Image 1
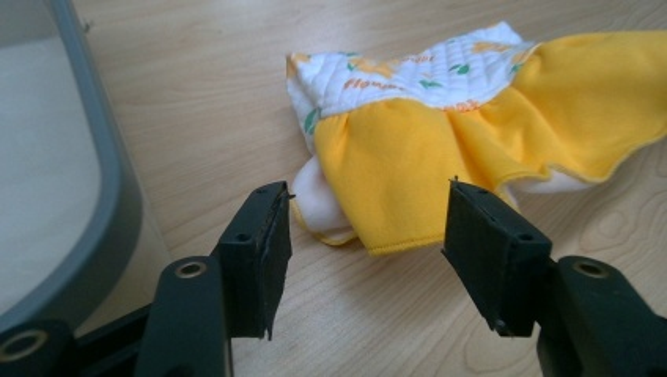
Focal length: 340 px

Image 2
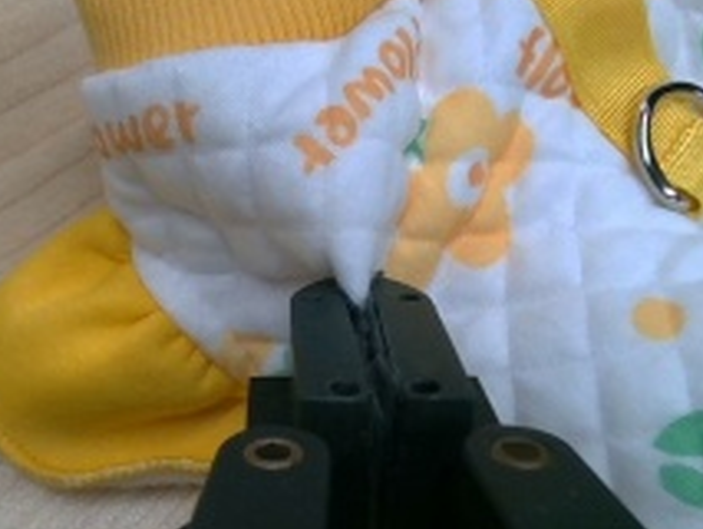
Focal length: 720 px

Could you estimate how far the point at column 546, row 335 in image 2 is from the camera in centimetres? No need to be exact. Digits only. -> 11
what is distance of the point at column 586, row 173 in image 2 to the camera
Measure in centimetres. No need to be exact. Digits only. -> 12
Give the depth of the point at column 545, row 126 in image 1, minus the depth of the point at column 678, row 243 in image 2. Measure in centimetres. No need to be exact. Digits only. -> 4
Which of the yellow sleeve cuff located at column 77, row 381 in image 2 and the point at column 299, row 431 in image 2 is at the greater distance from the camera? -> yellow sleeve cuff located at column 77, row 381 in image 2
